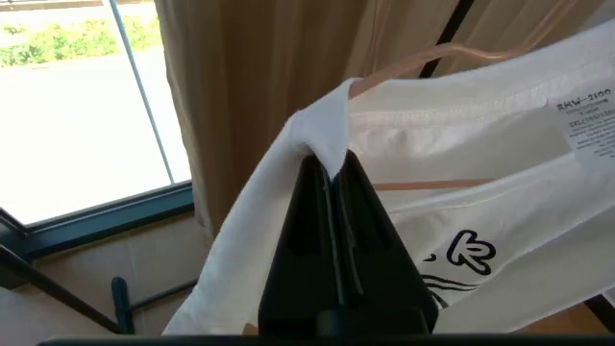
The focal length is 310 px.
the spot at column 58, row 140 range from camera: 94.9 cm.
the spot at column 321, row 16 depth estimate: 62.4 cm.
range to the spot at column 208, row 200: 94.6 cm.
